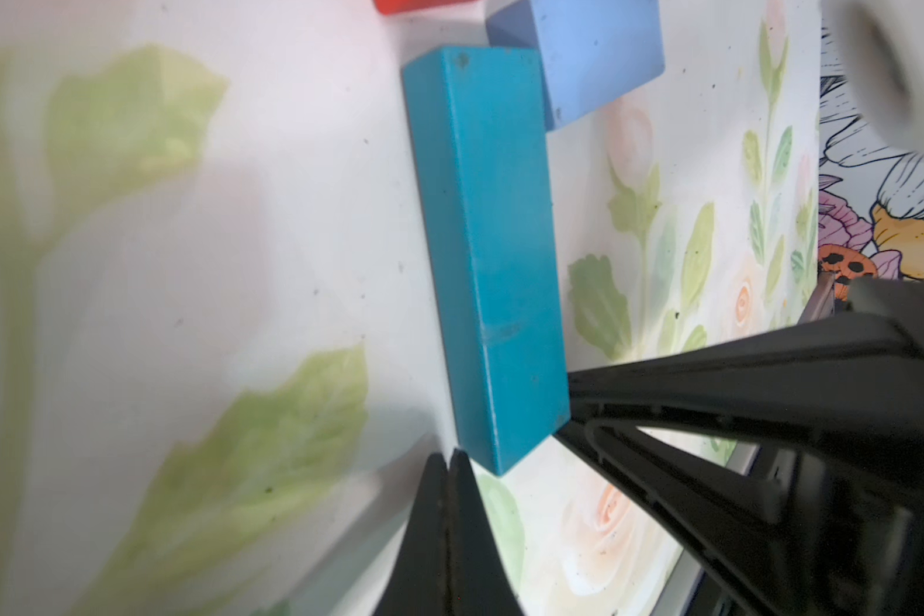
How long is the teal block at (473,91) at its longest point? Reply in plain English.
The real-world length of the teal block at (473,91) comes to approximately 3.6in.
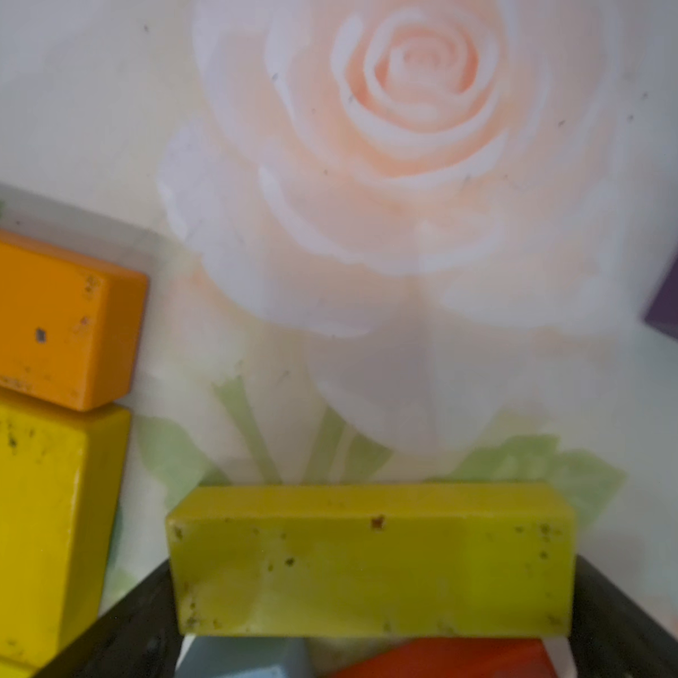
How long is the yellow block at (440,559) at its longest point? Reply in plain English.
The real-world length of the yellow block at (440,559) comes to approximately 3.5in.
